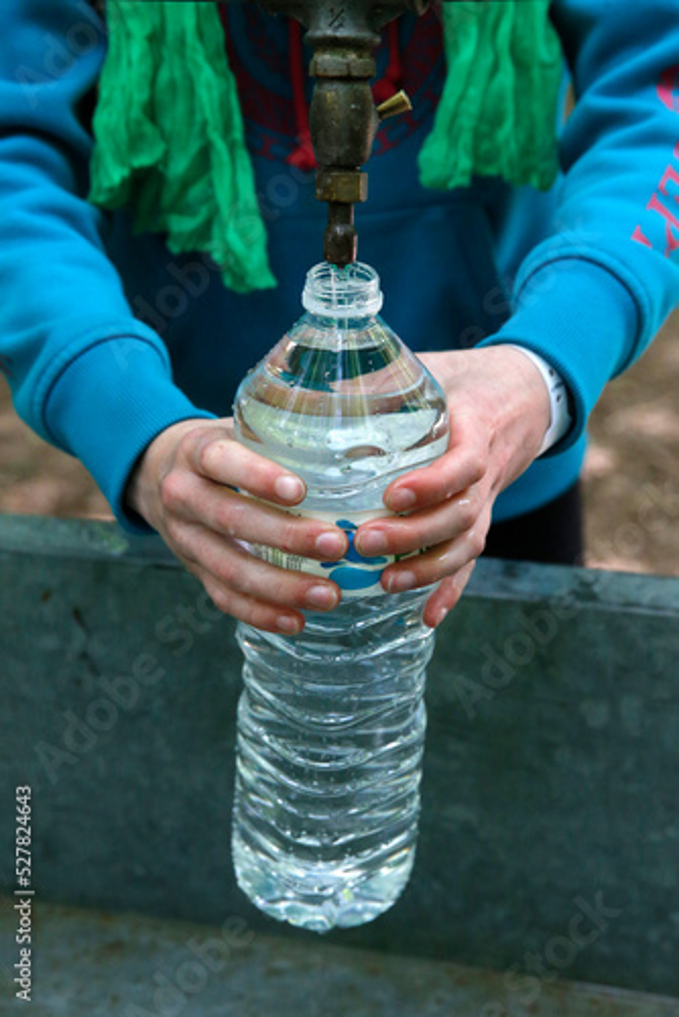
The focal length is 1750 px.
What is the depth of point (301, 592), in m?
0.619
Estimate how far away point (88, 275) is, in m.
0.736
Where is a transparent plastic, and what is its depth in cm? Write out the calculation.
Pixel: (354, 649)
Endpoints: (324, 930), (354, 265)
Size in the image = √((354 - 324)² + (930 - 265)²) = 666 px
True size ≈ 30.5 cm
Depth = focal length × true size / size in the image = 1750 × 30.5 / 666 = 80.1 cm
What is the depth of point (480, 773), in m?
0.822
